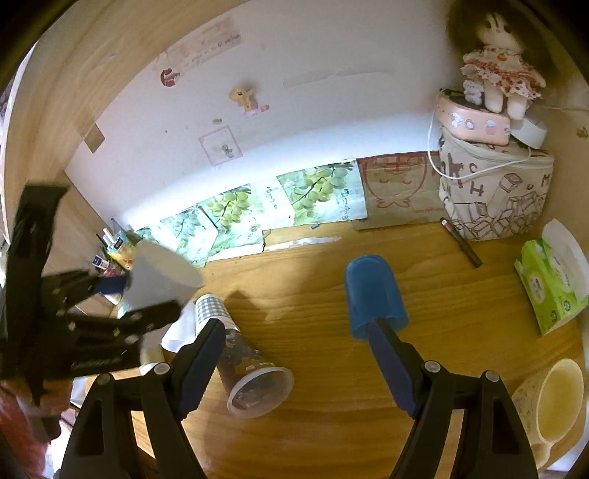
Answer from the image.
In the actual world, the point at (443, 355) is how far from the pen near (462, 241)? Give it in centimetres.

18.6 centimetres

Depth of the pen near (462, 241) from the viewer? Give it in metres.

0.298 metres

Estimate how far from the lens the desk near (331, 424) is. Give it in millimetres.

222 millimetres

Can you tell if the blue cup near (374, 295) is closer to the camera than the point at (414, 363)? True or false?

false

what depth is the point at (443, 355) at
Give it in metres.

0.225 metres

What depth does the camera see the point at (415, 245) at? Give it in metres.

0.340 metres

